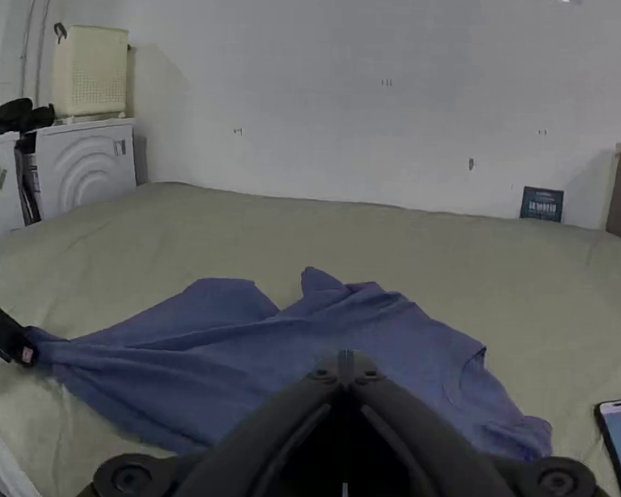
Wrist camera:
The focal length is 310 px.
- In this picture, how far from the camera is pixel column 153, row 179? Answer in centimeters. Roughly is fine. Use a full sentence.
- Pixel column 153, row 179 has a depth from the camera of 156 cm.
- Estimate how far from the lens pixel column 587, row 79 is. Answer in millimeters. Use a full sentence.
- Looking through the camera, pixel column 587, row 79 is about 708 mm away.
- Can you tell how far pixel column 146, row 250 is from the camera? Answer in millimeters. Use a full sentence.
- From the lens, pixel column 146, row 250 is about 675 mm away.
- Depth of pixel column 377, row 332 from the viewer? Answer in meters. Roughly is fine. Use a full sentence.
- Pixel column 377, row 332 lies at roughly 0.40 m from the camera.
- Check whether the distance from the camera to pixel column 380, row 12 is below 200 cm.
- Yes.
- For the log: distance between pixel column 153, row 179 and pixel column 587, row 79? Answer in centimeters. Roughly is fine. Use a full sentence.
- The distance of pixel column 153, row 179 from pixel column 587, row 79 is about 210 cm.
